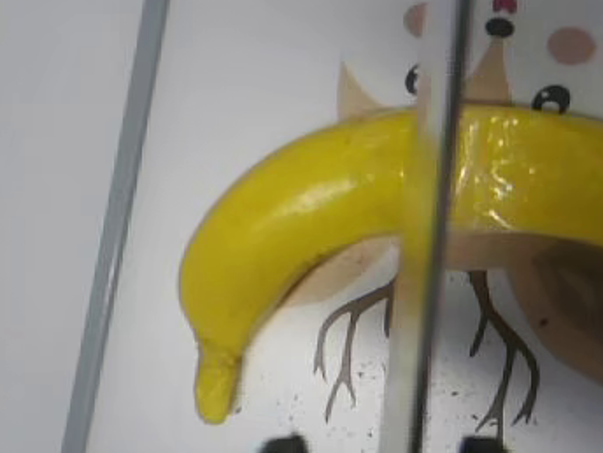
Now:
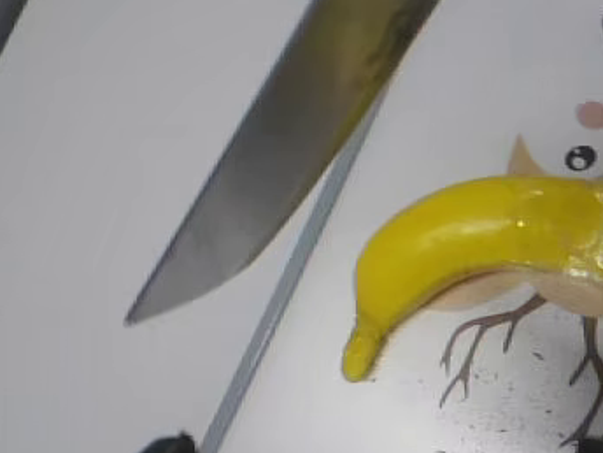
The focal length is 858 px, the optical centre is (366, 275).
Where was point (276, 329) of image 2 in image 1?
[100, 377]
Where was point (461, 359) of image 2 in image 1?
[338, 358]
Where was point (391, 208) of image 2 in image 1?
[205, 191]
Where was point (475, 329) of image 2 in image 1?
[346, 318]
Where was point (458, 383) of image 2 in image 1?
[341, 388]
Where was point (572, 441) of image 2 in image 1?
[488, 421]
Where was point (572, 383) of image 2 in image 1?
[474, 353]
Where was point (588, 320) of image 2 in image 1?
[475, 275]
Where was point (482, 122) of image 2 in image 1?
[291, 58]
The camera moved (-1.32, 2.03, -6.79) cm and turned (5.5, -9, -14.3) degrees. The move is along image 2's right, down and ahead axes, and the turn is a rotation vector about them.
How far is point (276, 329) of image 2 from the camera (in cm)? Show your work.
Same point in image 1: (100, 377)
Lens distortion: small
With the camera's turn undone = (100, 377) rotated by (-5.5, 9, 14.3) degrees = (212, 404)
Disparity in y = 404 - 329 = 75 px
Pixels from centre = 404 - 275 = 129 px
Depth = (focal length * move down - pixels from centre * move ahead) / disparity = (858 * 2.03 - 129 * (-6.79)) / 75 = (1741.74 - (-875.91)) / 75 = 2617.65 / 75 = 34.9 cm
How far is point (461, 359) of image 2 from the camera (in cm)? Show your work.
Same point in image 1: (338, 358)
Lens distortion: small
With the camera's turn undone = (338, 358) rotated by (-5.5, 9, 14.3) degrees = (442, 449)
Disparity in y = 449 - 359 = 90 px
Pixels from centre = 449 - 275 = 174 px
Depth = (focal length * move down - pixels from centre * move ahead) / disparity = (858 * 2.03 - 174 * (-6.79)) / 90 = (1741.74 - (-1181.46)) / 90 = 2923.2 / 90 = 32.5 cm
